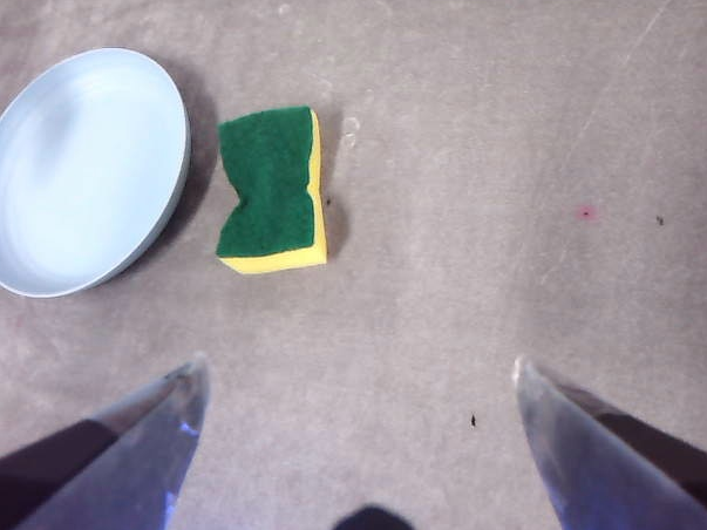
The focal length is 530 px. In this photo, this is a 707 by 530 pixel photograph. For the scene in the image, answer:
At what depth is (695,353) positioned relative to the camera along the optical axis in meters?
0.266

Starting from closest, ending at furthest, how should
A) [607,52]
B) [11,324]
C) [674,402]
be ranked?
[674,402]
[607,52]
[11,324]

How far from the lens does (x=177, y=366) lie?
358 mm

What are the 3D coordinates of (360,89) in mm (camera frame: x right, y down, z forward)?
(5, -122, 368)

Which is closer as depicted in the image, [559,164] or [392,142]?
[559,164]

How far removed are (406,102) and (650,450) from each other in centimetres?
31.6

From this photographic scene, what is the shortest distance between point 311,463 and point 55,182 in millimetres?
304

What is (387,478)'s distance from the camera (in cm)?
29.8

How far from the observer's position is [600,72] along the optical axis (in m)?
0.317

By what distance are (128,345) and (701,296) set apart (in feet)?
1.166

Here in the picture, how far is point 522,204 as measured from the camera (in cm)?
31.2

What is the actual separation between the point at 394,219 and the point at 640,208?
0.460 ft

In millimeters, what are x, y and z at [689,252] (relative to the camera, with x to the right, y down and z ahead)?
(178, -7, 278)

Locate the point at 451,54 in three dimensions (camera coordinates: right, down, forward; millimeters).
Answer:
(65, -140, 352)

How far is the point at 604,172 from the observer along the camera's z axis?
302 mm

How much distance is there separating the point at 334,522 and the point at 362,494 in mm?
23

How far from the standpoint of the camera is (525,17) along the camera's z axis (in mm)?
342

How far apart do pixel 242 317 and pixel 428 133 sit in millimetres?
172

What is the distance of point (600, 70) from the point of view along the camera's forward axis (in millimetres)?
317

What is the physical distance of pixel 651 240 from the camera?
0.285 m

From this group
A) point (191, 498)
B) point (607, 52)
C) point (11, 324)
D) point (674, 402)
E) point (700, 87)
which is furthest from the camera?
point (11, 324)

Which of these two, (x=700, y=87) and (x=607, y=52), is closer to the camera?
(x=700, y=87)

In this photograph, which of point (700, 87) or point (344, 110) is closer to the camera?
point (700, 87)
